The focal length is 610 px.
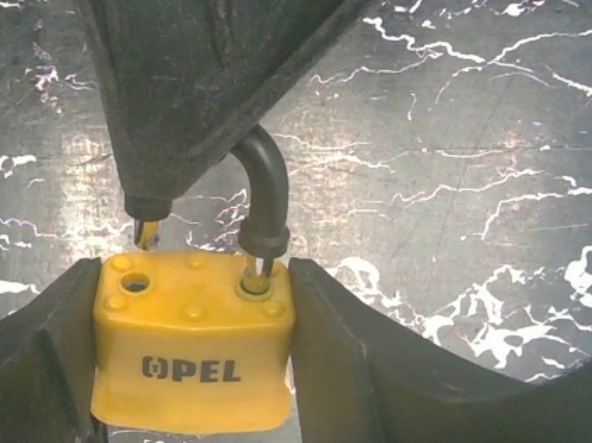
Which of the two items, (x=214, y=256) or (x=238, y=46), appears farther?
(x=214, y=256)

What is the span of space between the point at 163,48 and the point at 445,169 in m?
0.233

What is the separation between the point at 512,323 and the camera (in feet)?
1.061

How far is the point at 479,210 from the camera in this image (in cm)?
31.6

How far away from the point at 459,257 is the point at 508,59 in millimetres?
100

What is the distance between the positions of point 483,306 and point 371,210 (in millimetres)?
74

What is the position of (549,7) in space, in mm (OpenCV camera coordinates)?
(121, -104, 309)

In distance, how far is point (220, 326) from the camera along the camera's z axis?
0.419 feet

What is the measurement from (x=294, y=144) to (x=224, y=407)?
7.26 inches

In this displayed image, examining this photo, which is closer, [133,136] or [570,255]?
[133,136]

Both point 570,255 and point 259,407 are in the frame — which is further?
point 570,255

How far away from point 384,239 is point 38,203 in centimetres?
17.4

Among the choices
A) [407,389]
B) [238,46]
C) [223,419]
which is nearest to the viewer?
[407,389]

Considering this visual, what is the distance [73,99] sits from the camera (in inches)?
11.34

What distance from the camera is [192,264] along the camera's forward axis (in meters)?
0.136

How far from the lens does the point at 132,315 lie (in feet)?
0.411

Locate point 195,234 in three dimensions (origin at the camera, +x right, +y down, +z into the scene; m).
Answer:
(-0.051, 0.006, 0.302)

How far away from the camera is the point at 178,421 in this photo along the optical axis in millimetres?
137

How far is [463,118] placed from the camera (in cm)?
31.0

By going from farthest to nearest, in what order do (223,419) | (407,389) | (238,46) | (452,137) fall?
(452,137) → (223,419) → (238,46) → (407,389)

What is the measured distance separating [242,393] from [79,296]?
43 mm

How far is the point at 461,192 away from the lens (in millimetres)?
314

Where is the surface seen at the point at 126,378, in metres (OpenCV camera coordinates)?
(-0.037, 0.035, 0.131)
